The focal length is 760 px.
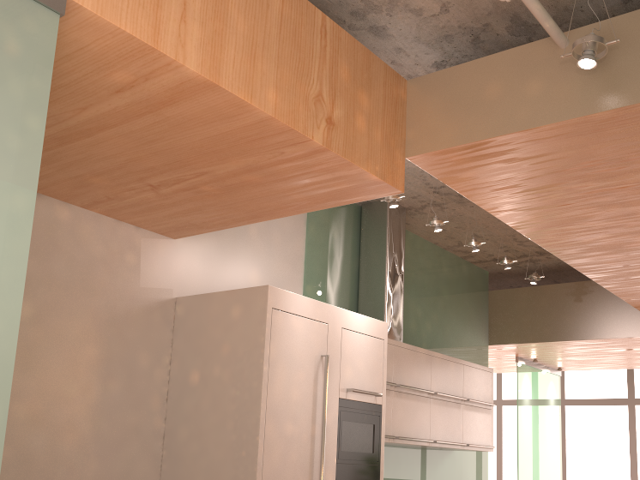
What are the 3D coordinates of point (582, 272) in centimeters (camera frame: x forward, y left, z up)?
(545, -188, -23)

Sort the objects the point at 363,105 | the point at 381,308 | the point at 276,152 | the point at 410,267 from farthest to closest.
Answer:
the point at 410,267, the point at 381,308, the point at 363,105, the point at 276,152

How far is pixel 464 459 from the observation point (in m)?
6.99

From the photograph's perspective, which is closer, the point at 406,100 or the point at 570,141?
the point at 570,141

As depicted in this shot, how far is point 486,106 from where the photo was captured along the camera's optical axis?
3.42 metres

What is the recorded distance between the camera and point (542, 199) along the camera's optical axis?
4064 mm

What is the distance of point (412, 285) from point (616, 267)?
1844 mm

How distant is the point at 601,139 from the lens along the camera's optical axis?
10.9 feet

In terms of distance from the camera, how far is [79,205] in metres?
3.97

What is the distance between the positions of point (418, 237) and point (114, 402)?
358 cm

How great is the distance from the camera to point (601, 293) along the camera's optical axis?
7.16 m

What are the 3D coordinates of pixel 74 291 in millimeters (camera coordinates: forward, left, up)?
(3887, 1270, -264)

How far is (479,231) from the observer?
21.7 ft

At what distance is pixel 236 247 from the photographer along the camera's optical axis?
4919mm

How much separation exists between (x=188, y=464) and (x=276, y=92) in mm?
2182

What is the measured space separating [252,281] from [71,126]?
85.2 inches

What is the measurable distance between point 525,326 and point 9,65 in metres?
6.35

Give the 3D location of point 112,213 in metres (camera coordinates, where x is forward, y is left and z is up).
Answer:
(4.07, 1.11, 0.14)

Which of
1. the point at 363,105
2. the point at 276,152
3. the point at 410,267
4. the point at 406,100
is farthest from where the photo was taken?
the point at 410,267

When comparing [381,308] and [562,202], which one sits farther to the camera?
[381,308]

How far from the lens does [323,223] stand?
5.70 meters

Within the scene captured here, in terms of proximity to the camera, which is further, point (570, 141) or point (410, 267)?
point (410, 267)

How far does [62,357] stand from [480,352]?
4.80m
